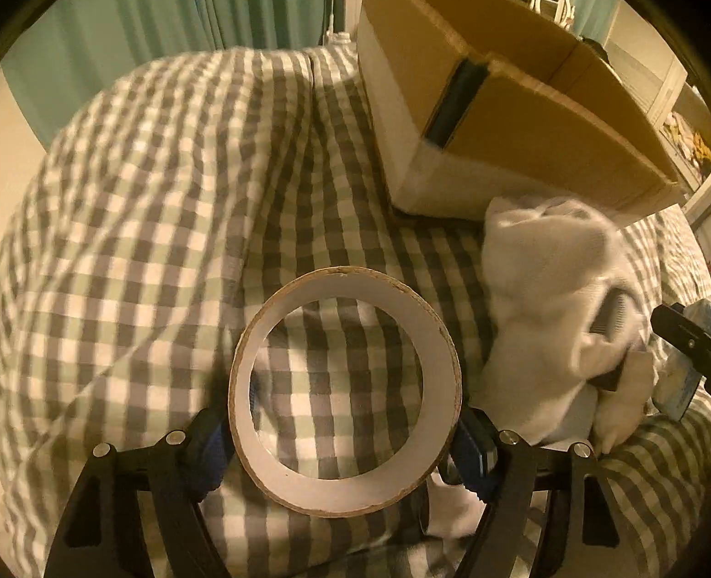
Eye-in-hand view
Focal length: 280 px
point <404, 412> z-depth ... 0.116 m
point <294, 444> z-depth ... 0.100 m
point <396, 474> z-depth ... 0.093 m
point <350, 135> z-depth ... 0.176 m
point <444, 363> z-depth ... 0.098 m
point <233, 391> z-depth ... 0.083 m
